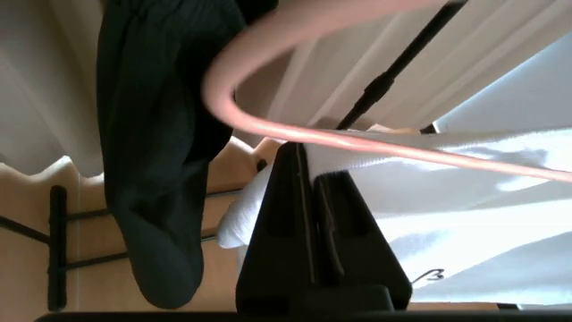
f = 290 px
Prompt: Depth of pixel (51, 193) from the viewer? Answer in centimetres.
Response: 104.1 cm

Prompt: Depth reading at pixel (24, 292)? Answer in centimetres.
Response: 90.1 cm

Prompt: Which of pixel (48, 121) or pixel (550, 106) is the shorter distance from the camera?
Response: pixel (48, 121)

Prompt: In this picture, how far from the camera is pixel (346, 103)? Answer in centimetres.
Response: 100.1 cm

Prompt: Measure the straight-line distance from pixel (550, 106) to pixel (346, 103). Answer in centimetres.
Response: 83.5 cm

